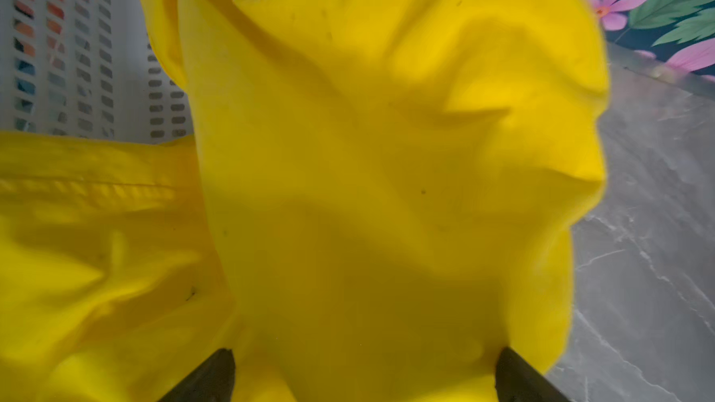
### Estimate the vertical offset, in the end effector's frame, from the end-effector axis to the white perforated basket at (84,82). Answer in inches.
up by 3.1 in

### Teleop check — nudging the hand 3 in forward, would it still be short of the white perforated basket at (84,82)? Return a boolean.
true

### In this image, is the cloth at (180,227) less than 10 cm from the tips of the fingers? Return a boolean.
false

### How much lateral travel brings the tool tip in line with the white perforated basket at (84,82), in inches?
left by 7.3 in

